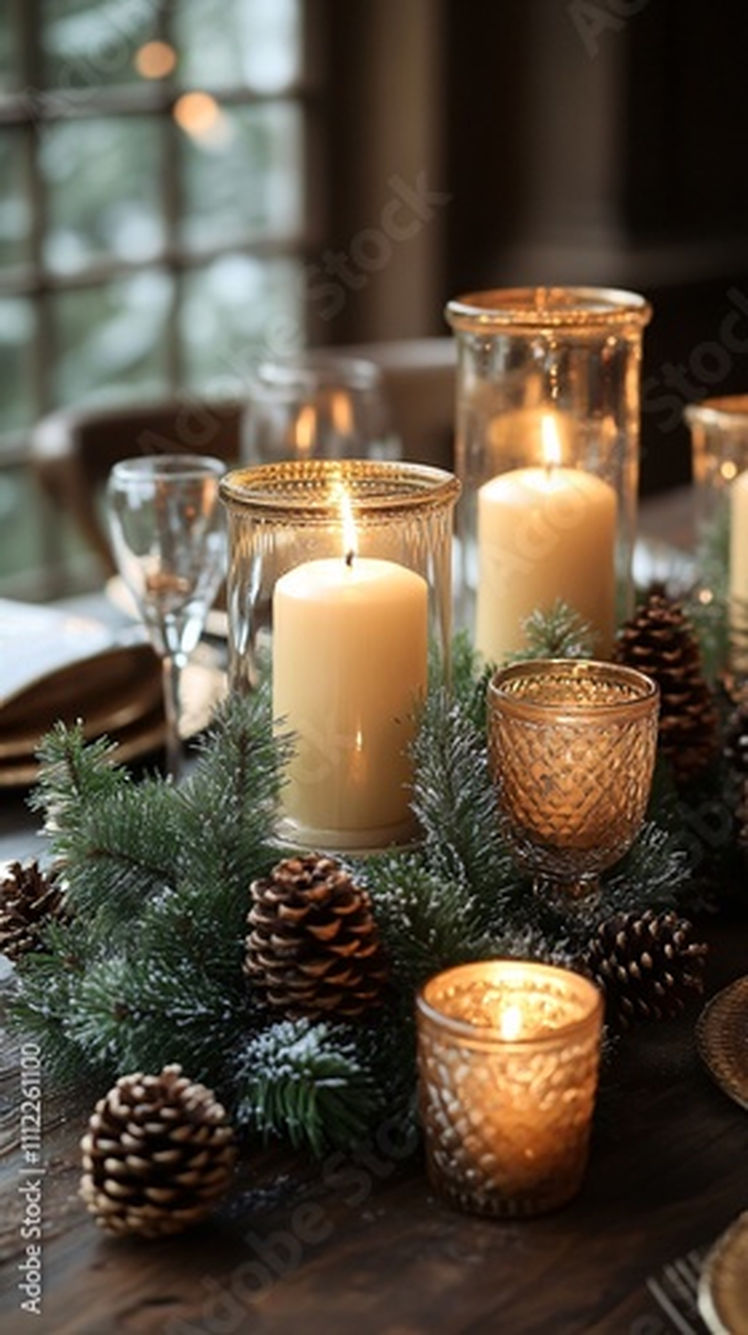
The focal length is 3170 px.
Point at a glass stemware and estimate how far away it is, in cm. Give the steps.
Pixel: (169, 559)
Opposite edges: (164, 455), (177, 778)
Apparent size = sqrt((177 - 164)**2 + (778 - 455)**2) = 323 px
True size ~ 16.0 cm
Distance = focal length * true size / apparent size = 3170 * 16.0 / 323 = 157.0 cm
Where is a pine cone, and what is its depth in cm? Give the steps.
Pixel: (677, 684)
Opposite edges: (650, 594), (698, 772)
Apparent size = sqrt((698 - 650)**2 + (772 - 594)**2) = 184 px
True size ~ 8.4 cm
Distance = focal length * true size / apparent size = 3170 * 8.4 / 184 = 144.7 cm
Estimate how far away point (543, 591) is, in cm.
147.1
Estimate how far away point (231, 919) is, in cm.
122.7
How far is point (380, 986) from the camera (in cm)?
119.6
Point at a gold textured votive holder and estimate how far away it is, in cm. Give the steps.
Pixel: (508, 1082)
Opposite edges: (506, 1216), (511, 962)
Apparent size = sqrt((511 - 506)**2 + (1216 - 962)**2) = 254 px
True size ~ 9.0 cm
Distance = focal length * true size / apparent size = 3170 * 9.0 / 254 = 112.3 cm
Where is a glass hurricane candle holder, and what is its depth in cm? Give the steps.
Pixel: (343, 631)
Opposite edges: (335, 460), (348, 847)
Apparent size = sqrt((348 - 335)**2 + (847 - 460)**2) = 387 px
True size ~ 15.9 cm
Distance = focal length * true size / apparent size = 3170 * 15.9 / 387 = 130.2 cm
